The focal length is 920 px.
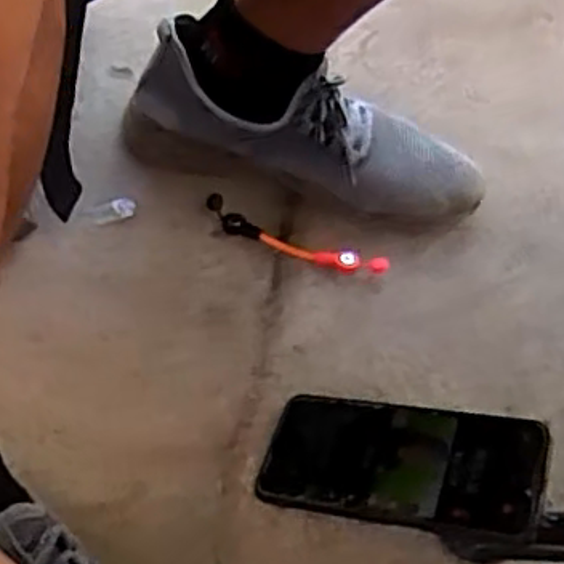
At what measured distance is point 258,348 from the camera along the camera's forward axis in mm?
634

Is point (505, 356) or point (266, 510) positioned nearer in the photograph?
point (266, 510)

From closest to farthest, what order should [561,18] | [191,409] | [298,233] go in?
[191,409]
[298,233]
[561,18]

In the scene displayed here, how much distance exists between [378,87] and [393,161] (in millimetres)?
125

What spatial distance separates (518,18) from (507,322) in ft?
1.18

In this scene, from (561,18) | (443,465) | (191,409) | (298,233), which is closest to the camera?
(443,465)

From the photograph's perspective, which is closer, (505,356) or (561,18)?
(505,356)

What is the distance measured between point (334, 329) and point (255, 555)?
17.6 centimetres

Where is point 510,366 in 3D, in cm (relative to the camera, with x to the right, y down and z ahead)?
(15.7, 5.8, 65.4)

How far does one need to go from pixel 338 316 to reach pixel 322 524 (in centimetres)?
16.2

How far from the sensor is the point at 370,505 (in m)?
0.53

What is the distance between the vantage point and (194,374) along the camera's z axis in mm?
620

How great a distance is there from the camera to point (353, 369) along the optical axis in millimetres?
635

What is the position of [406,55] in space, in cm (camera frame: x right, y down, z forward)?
(10.7, -19.6, 80.3)

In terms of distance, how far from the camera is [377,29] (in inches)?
32.42

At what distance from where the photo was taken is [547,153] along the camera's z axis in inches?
30.38

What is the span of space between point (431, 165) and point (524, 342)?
0.480ft

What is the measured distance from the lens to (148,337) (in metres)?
0.64

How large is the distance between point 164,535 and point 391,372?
7.46 inches

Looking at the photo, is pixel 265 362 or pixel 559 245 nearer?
pixel 265 362

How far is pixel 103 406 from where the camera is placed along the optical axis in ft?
1.96

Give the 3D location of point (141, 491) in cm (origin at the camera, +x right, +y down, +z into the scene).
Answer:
(-8.7, 12.9, 56.7)

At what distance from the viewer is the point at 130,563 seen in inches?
21.27
